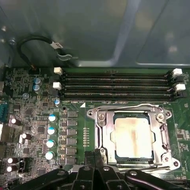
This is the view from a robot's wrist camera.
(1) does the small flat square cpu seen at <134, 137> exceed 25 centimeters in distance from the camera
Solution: no
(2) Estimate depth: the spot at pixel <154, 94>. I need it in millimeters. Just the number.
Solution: 202
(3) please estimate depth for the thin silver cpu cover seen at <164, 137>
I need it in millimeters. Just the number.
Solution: 182
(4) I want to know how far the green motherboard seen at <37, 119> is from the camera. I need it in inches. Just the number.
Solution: 7.2
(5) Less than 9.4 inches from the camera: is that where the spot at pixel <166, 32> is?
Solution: yes
